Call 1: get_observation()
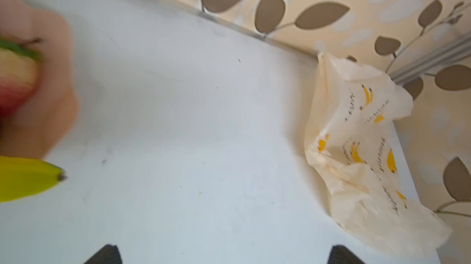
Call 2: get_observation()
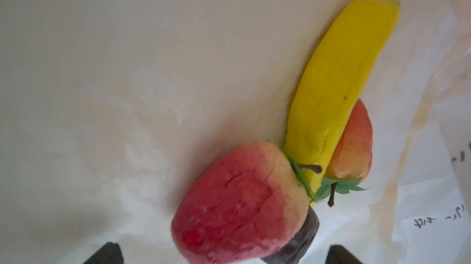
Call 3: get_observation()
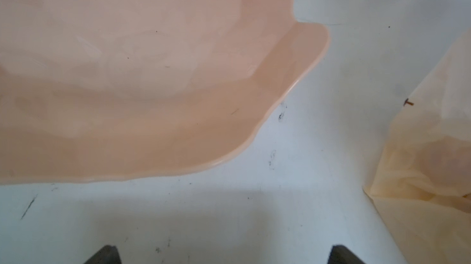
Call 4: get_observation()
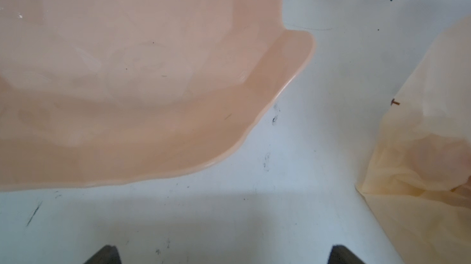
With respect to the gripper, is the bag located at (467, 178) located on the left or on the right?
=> right
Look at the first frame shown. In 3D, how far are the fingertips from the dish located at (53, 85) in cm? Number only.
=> 23.9
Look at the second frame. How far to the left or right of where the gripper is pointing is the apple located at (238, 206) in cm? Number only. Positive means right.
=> 0.6
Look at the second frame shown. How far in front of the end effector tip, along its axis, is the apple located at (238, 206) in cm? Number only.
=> 0.9
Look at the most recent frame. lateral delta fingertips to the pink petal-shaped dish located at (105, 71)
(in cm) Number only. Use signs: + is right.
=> -10.6
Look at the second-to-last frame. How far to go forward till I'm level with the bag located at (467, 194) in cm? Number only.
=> 4.4
